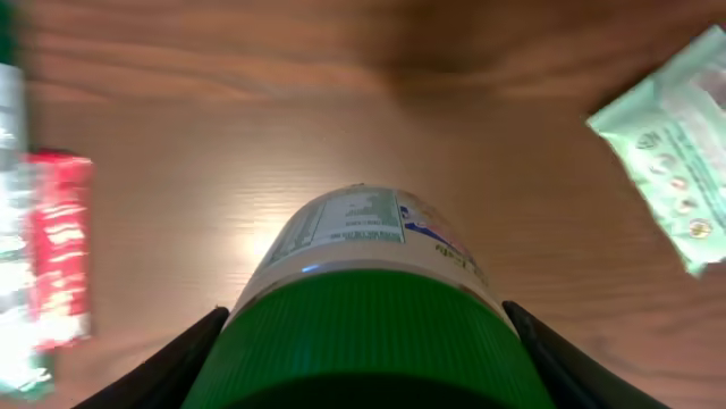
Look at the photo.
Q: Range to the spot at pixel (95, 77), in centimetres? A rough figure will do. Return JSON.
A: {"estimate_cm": 23}
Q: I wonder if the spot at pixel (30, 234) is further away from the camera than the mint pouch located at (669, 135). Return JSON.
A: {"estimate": true}
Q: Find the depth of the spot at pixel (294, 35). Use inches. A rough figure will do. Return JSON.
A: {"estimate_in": 9}
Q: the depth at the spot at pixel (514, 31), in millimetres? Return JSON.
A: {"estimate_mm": 217}
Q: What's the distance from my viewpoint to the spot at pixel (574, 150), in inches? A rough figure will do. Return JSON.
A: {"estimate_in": 9}
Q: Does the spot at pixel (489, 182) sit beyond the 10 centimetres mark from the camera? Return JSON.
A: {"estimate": true}
